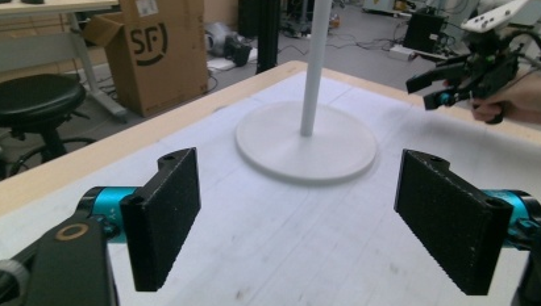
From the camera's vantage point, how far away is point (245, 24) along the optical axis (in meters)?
3.139

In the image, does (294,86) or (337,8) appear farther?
(337,8)

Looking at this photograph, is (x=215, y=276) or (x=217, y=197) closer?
(x=215, y=276)

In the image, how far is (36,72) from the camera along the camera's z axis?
172.7 centimetres

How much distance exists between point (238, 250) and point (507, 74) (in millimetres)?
424

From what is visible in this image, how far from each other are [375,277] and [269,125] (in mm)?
260

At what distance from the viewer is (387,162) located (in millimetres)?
401

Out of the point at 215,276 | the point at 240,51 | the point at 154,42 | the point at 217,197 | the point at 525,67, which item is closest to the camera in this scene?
the point at 215,276

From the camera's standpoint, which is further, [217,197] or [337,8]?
[337,8]

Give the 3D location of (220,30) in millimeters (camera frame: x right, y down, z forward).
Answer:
(-433, -1062, 2454)

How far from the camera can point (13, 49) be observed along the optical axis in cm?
144.5

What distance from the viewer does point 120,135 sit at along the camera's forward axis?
44.4 centimetres

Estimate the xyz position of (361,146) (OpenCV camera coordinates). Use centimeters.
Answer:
(13.0, -0.9, 40.9)

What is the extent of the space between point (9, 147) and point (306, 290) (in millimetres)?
1669

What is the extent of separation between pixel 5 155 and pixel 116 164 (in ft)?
4.453

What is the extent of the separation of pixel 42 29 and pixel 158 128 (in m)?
1.710

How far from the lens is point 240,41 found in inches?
98.41

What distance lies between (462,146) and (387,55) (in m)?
2.950

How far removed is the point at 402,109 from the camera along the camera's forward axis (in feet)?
1.763

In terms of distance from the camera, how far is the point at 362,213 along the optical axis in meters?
0.321

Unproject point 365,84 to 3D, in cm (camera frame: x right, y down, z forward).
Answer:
(22.4, -16.2, 67.2)

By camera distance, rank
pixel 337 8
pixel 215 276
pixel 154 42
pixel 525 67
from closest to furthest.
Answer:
pixel 215 276 < pixel 525 67 < pixel 154 42 < pixel 337 8

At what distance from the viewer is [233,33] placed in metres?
2.618
